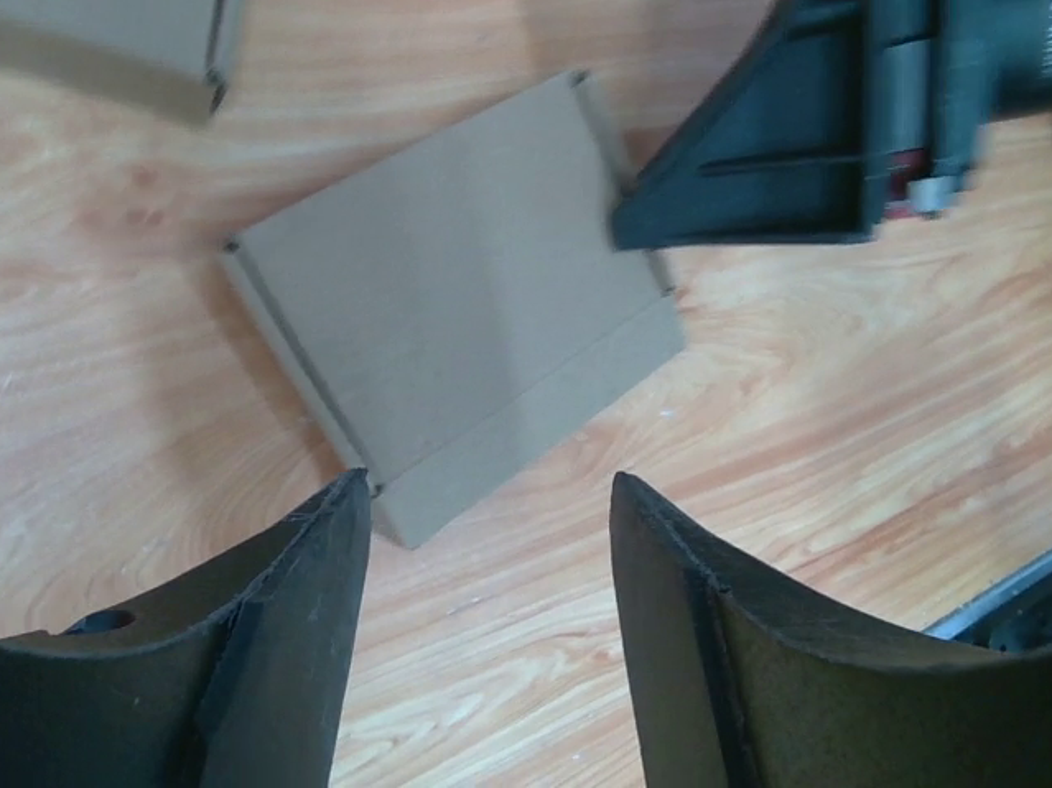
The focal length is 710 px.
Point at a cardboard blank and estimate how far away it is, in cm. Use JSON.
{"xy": [465, 326], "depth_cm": 22.2}
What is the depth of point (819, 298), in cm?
32.4
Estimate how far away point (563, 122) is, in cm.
23.3
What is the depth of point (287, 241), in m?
0.198
